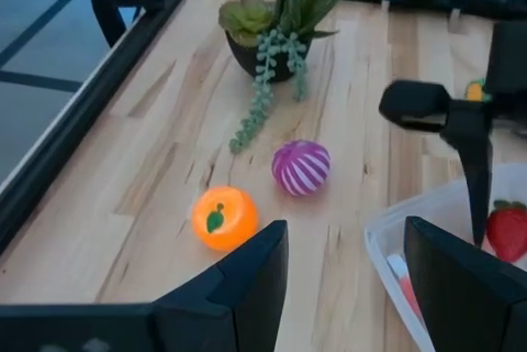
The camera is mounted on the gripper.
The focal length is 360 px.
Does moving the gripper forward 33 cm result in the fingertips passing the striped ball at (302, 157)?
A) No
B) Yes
B
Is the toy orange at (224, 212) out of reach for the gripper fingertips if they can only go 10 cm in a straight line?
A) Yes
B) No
A
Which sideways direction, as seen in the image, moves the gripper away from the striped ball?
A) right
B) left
A
